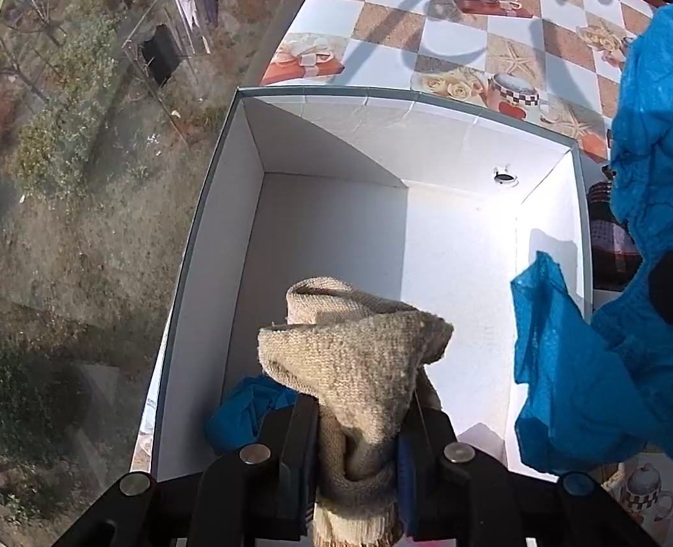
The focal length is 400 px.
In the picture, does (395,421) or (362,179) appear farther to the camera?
(362,179)

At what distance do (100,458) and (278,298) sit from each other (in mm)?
1220

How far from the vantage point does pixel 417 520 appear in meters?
0.07

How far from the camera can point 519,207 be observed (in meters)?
0.28

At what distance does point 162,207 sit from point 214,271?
1.19m

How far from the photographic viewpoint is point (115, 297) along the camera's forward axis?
117.0 cm

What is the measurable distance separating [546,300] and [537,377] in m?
0.02

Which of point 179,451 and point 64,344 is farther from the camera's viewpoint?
point 64,344

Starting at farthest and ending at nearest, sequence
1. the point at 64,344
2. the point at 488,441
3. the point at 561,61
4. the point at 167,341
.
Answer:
the point at 64,344 > the point at 561,61 > the point at 488,441 > the point at 167,341

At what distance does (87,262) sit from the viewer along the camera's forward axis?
1.20 m

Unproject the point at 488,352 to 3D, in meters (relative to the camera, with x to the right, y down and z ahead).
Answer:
(0.106, 0.055, 0.259)

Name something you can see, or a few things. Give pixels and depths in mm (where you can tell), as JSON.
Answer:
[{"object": "large window", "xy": [9, 160]}, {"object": "beige knitted sock", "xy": [357, 367], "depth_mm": 85}, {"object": "open white box", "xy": [382, 110], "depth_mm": 217}]

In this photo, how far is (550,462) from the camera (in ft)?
0.27

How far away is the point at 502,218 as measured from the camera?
28.0cm

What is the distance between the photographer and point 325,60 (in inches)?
12.85

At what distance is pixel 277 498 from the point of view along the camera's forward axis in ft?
0.23

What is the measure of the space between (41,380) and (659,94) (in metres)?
1.60

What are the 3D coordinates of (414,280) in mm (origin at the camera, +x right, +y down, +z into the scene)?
(54, 5, 273)
